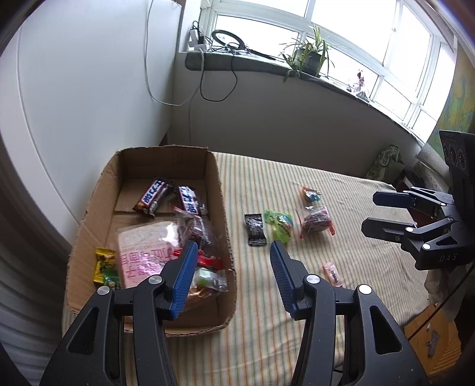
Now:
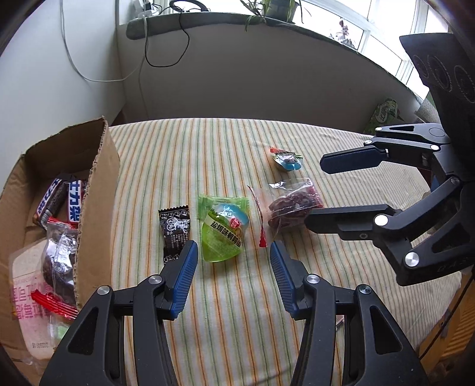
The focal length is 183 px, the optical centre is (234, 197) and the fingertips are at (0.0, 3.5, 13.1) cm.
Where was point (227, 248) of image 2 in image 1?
[284, 237]
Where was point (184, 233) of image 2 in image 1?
[260, 228]
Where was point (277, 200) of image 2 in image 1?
[309, 215]
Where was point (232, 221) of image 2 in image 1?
[287, 224]
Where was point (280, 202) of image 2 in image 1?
[310, 216]
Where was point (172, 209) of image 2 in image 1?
[252, 215]
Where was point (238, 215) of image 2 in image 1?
[289, 221]
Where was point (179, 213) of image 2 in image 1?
[256, 217]
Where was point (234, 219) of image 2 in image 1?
[288, 223]
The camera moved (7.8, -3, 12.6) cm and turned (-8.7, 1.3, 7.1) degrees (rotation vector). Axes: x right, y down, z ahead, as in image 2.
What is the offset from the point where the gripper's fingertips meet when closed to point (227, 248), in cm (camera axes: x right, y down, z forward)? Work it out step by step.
Match in image 1: (284, 237)
Lens distortion: too large to triangulate
Depth: about 13.7 cm
Right of the camera: about -0.5 cm
Down from the camera: about 4.0 cm
From the fingertips = (right, down, depth) - fingertips = (-0.5, 4.0, 13.7) - (0.0, 3.5, 13.1) = (-0.5, 0.5, 0.6) cm
Would closing now pinch that exact spot? yes
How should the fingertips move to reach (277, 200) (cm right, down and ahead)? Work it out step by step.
Match in image 1: (309, 215)
Lens distortion: too large to triangulate
Depth: about 15.5 cm
Right of the camera: about 3.8 cm
Down from the camera: about 0.3 cm
From the fingertips = (right, down, depth) - fingertips = (3.8, 0.3, 15.5) - (0.0, 3.5, 13.1) = (3.8, -3.2, 2.4) cm
Would closing now pinch that exact spot? no
